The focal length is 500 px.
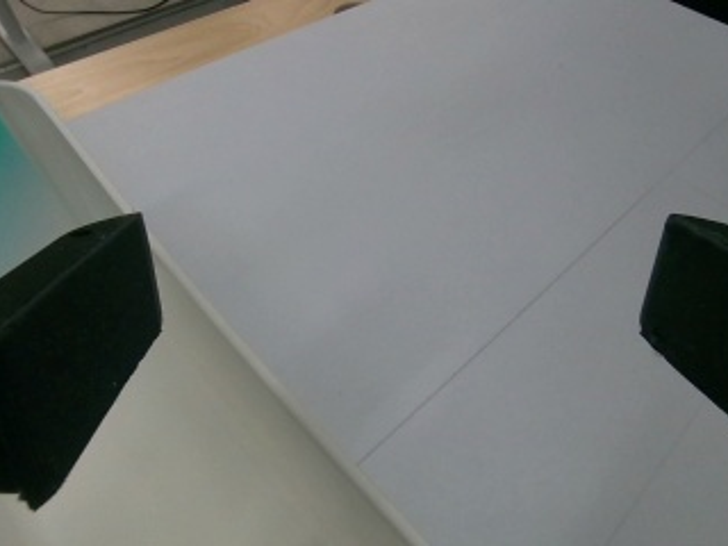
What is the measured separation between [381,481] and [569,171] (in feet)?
0.786

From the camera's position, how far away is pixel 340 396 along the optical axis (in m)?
0.231

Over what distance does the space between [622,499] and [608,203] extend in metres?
0.184

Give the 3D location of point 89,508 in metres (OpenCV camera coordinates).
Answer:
(-0.109, 0.094, 0.196)

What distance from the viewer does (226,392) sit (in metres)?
0.219

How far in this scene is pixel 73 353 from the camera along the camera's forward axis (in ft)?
0.222

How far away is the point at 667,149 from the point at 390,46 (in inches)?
9.02

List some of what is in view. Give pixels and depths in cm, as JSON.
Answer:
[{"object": "box", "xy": [228, 453], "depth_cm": 21.2}]

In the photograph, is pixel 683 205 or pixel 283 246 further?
pixel 683 205

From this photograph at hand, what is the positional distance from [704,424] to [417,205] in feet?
0.618

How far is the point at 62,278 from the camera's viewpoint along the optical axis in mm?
66

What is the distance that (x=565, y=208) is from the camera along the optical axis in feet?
1.026

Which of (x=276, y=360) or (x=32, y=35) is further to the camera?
(x=32, y=35)

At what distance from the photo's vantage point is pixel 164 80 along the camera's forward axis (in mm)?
365

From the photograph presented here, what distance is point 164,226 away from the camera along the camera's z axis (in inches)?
11.24

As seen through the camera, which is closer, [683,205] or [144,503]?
[144,503]

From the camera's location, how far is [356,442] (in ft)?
0.721

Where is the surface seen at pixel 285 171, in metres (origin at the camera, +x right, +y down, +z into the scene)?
(-0.050, -0.065, 0.317)
